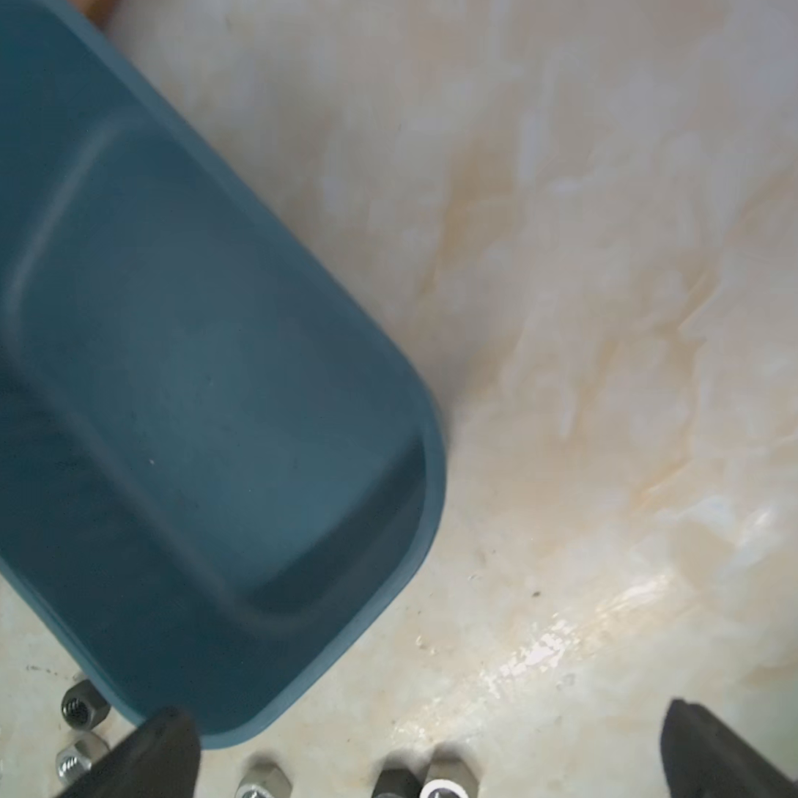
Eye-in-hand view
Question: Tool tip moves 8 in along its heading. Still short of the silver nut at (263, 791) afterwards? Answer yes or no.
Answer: No.

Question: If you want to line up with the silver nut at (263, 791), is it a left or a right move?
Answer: Left.

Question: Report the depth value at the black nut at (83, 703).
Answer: Approx. 10.4 in.

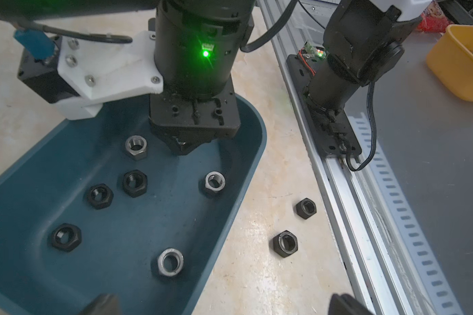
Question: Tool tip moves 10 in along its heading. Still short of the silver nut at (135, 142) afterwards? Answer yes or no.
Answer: No.

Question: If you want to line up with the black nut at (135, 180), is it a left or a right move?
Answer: Left.

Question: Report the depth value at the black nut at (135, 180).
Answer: Approx. 9.7 in.

